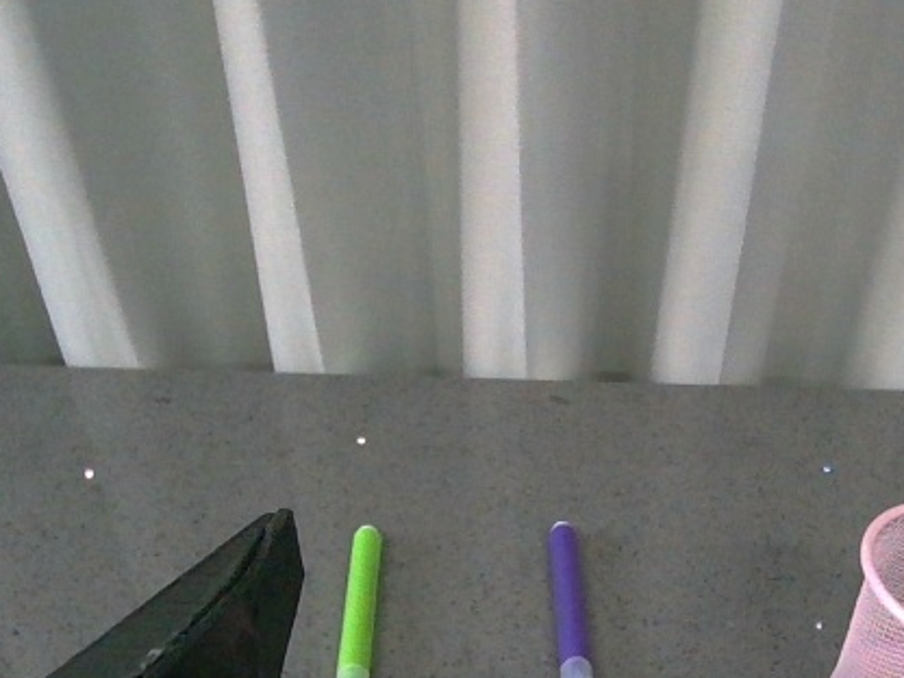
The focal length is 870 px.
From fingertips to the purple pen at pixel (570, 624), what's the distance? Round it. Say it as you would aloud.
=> Thirty-six centimetres.
